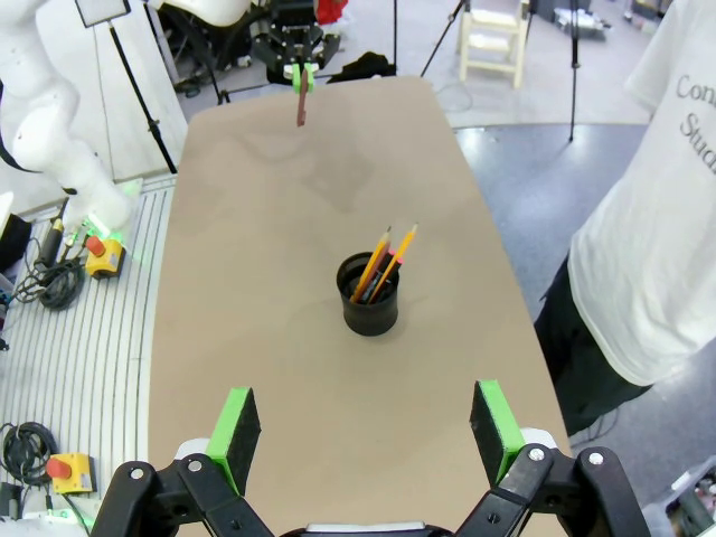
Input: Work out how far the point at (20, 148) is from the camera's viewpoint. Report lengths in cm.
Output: 57 cm.
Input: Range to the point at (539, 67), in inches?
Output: 104 in.
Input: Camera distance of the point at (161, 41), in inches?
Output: 101 in.
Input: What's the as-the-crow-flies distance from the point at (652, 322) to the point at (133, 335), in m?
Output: 0.98 m.
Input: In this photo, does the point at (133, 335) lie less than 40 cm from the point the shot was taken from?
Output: Nope.
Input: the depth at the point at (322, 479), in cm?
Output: 49 cm.
